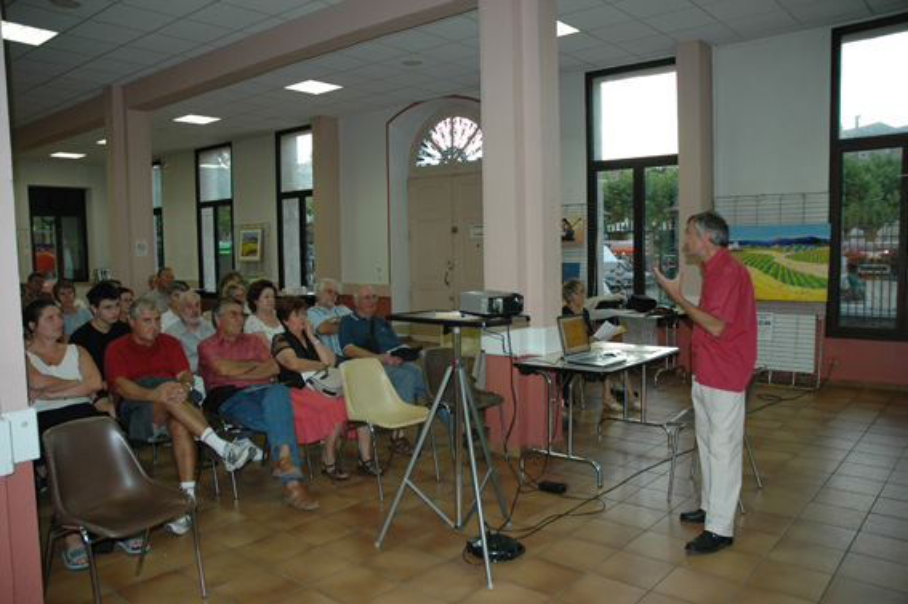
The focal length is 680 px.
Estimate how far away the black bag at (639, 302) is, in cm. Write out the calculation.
Edge pixels: (628, 298), (655, 308)
True size ≈ 31.2 cm
Apparent size = √((655 − 628)² + (308 − 298)²) = 29 px
Distance from the camera = focal length × true size ÷ apparent size = 680 × 31.2 ÷ 29 = 731.6 cm
